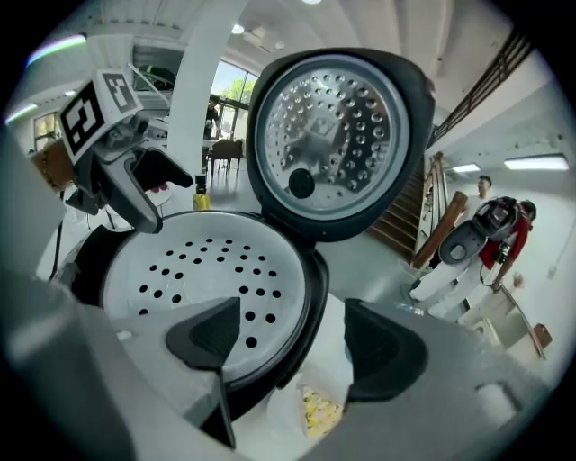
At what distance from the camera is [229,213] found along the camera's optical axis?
0.185 metres

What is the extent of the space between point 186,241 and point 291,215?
0.160 meters

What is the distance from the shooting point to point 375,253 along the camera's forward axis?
1.688 m

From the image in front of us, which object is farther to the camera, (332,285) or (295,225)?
(332,285)

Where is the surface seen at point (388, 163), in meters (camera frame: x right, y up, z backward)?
(0.103, 0.071, -0.114)

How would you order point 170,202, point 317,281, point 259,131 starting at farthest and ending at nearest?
point 170,202 > point 259,131 > point 317,281

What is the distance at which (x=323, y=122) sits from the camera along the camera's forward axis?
144mm

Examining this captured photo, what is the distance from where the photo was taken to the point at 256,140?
21.4cm

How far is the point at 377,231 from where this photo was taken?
2.063 m

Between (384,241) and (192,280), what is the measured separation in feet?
8.359

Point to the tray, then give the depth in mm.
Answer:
(217, 270), 142 mm

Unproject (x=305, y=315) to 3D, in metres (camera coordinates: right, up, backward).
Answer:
(0.016, -0.086, -0.126)

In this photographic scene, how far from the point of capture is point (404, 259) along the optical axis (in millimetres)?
1725

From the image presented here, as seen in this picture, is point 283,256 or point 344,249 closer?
point 283,256

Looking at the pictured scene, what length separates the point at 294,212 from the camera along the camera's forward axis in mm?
220

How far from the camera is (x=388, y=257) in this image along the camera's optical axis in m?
1.680

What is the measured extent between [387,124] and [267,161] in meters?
0.188

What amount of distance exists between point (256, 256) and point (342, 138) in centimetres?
18.0
